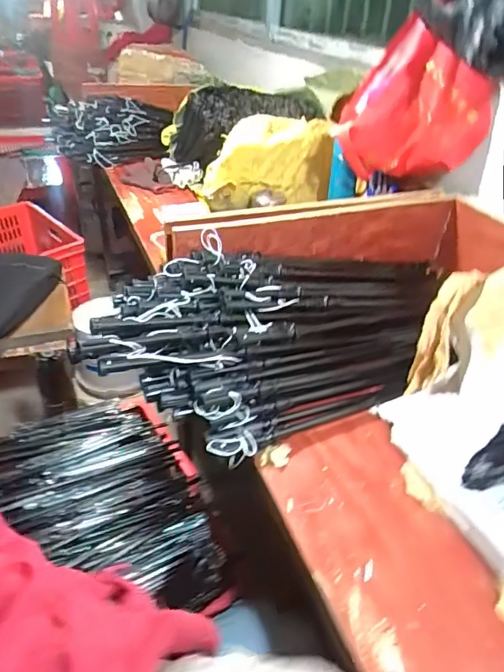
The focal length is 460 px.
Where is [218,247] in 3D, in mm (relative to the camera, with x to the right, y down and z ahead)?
(-53, -141, 741)

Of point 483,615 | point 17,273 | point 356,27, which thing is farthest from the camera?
point 356,27

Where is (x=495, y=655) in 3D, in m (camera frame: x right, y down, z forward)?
(0.220, 0.288, 0.420)

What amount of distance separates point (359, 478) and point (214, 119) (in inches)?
45.44

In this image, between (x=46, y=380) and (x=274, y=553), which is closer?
(x=274, y=553)

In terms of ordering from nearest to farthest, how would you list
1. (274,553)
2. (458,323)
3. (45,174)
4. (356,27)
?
1. (458,323)
2. (274,553)
3. (356,27)
4. (45,174)

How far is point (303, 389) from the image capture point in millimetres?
645

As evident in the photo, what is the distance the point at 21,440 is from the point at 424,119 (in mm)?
1028

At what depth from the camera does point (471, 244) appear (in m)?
1.02

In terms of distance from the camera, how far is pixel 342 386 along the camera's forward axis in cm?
66.6

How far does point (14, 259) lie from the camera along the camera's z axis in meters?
1.29

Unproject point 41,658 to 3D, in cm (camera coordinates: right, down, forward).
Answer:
(-10.8, 16.5, 23.9)

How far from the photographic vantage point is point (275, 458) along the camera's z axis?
0.58 m

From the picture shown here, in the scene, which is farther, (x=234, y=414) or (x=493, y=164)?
(x=493, y=164)

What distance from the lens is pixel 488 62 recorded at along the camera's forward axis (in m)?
0.72

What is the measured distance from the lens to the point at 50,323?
121.1 cm

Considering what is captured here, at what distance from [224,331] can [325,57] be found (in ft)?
4.15

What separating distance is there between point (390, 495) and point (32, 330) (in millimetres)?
967

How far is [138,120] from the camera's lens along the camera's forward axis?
1.60 meters

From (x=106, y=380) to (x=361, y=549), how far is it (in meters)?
1.22

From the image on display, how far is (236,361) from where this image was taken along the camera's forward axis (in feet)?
2.02

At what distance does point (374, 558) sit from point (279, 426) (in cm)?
18.7

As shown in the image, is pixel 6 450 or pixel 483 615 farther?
pixel 6 450
